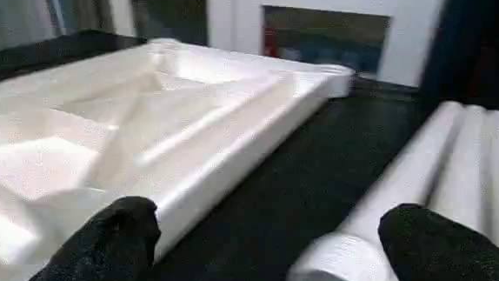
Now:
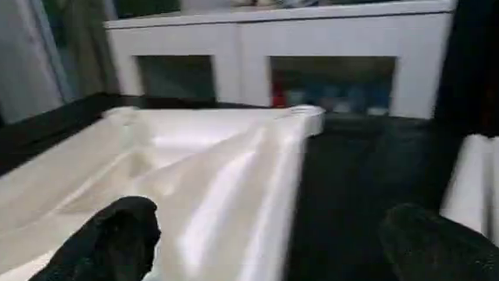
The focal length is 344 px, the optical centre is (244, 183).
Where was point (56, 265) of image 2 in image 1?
on the gripper
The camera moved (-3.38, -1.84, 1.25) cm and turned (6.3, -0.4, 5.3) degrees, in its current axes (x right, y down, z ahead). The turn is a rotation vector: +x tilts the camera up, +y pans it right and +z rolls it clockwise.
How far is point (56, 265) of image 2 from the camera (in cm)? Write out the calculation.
Match in image 1: it moves with the camera, so can't triangulate
Estimated depth ≈ 6.3 cm
